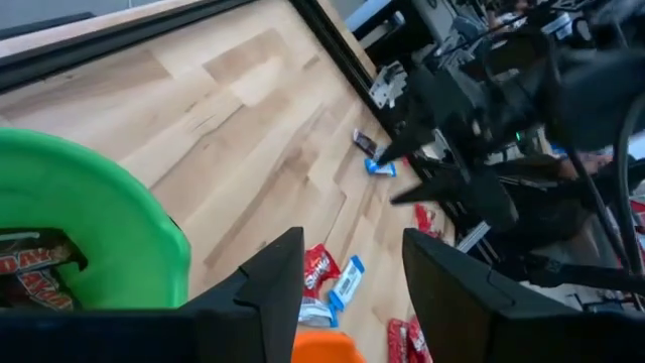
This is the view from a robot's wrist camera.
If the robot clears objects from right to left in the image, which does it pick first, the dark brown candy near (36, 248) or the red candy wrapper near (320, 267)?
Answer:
The red candy wrapper.
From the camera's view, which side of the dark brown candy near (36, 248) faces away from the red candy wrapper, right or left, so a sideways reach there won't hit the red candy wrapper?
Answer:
Left.
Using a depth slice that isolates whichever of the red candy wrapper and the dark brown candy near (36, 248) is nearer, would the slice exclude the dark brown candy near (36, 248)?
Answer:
No.
